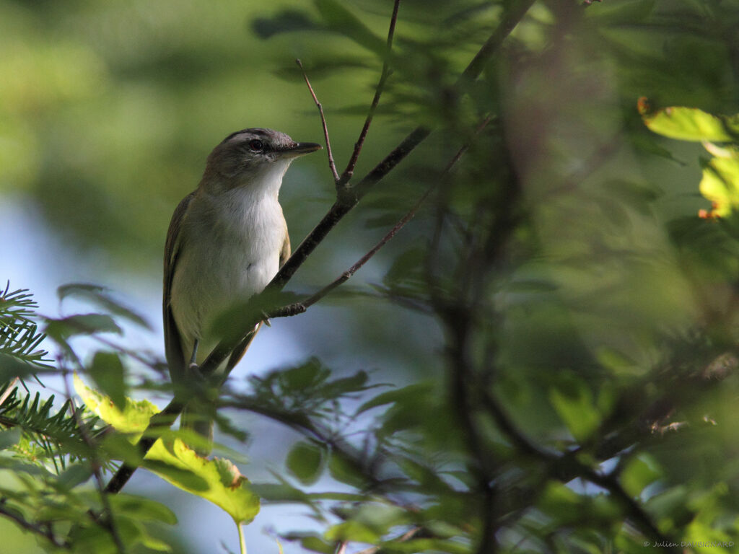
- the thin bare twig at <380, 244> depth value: 391 mm
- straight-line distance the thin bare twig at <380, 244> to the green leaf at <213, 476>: 101 mm
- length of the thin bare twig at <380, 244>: 105 mm
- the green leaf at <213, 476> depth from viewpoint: 371 mm
